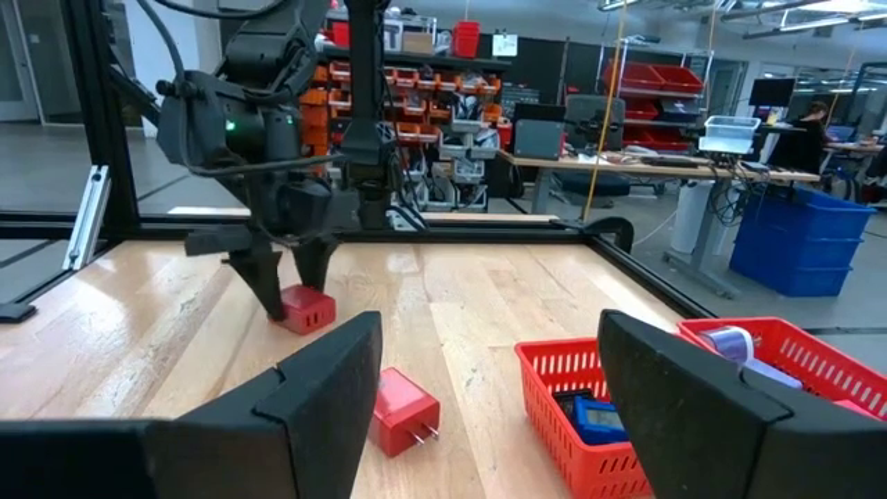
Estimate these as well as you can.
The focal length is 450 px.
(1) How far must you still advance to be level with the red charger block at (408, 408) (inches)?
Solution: 6.3
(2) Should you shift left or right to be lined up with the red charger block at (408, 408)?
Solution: left
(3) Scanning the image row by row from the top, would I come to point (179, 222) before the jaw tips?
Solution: yes
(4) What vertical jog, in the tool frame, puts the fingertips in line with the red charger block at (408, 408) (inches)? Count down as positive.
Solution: 6.3
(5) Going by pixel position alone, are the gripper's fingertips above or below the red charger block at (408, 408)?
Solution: above
